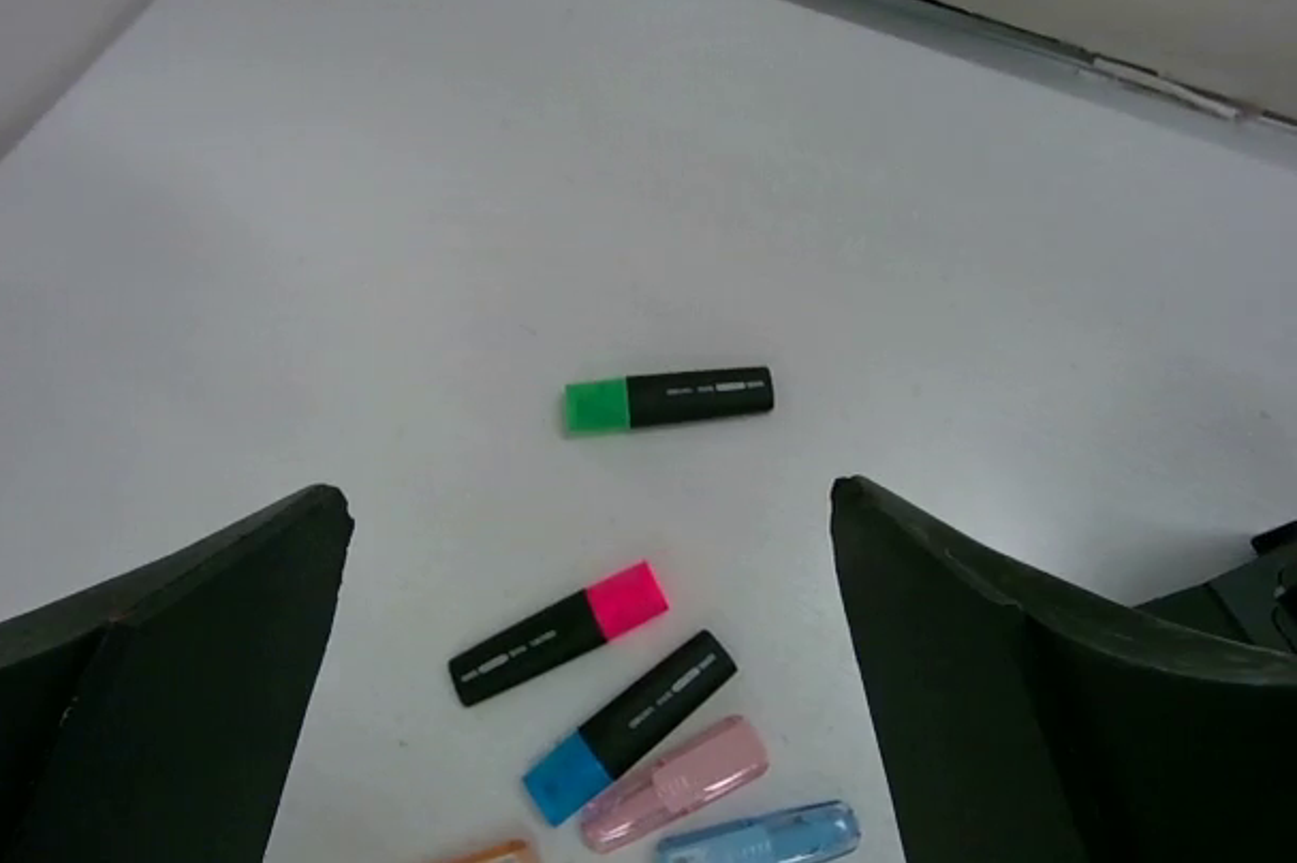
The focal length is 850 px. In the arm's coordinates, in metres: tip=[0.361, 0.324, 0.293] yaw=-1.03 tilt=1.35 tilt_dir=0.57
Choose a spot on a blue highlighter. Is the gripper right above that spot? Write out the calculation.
Blue highlighter: at (631, 727)
Where the gripper would land: (682, 689)
Offset right in the picture: about -0.022 m
Offset up in the picture: about -0.015 m
Picture right, in the arm's axes = (cos(yaw), sin(yaw)) = (cos(-1.03), sin(-1.03)) = (0.515, -0.857)
Picture up, in the arm's axes = (-sin(yaw), cos(yaw)) = (0.857, 0.515)
Move = offset right * picture right + offset up * picture up = -0.022 * (0.515, -0.857) + (-0.015) * (0.857, 0.515) = (-0.024, 0.011) m
Goal = tip + move = (0.361, 0.324) + (-0.024, 0.011) = (0.337, 0.335) m
Distance to move = sqrt((-0.024)^2 + 0.011^2) = 0.026 m
Lined up (within 0.02 m)? 0.026 >= 0.02, so no
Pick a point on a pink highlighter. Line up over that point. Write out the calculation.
Pink highlighter: at (560, 641)
Where the gripper would land: (682, 689)
Offset right in the picture: about -0.053 m
Offset up in the picture: about 0.022 m
Picture right, in the arm's axes = (cos(yaw), sin(yaw)) = (cos(-1.03), sin(-1.03)) = (0.515, -0.857)
Picture up, in the arm's axes = (-sin(yaw), cos(yaw)) = (0.857, 0.515)
Move = offset right * picture right + offset up * picture up = -0.053 * (0.515, -0.857) + 0.022 * (0.857, 0.515) = (-0.008, 0.057) m
Goal = tip + move = (0.361, 0.324) + (-0.008, 0.057) = (0.353, 0.381) m
Distance to move = sqrt((-0.008)^2 + 0.057^2) = 0.058 m
Lined up to begin with (within 0.02 m)? 0.058 >= 0.02, so no
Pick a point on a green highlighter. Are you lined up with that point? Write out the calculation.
Green highlighter: at (667, 400)
Where the gripper would land: (682, 689)
Offset right in the picture: about 0.000 m
Offset up in the picture: about 0.134 m
Picture right, in the arm's axes = (cos(yaw), sin(yaw)) = (cos(-1.03), sin(-1.03)) = (0.515, -0.857)
Picture up, in the arm's axes = (-sin(yaw), cos(yaw)) = (0.857, 0.515)
Move = offset right * picture right + offset up * picture up = 0.000 * (0.515, -0.857) + 0.134 * (0.857, 0.515) = (0.115, 0.069) m
Goal = tip + move = (0.361, 0.324) + (0.115, 0.069) = (0.476, 0.393) m
Distance to move = sqrt(0.115^2 + 0.069^2) = 0.134 m
Lined up (within 0.02 m)? 0.134 >= 0.02, so no
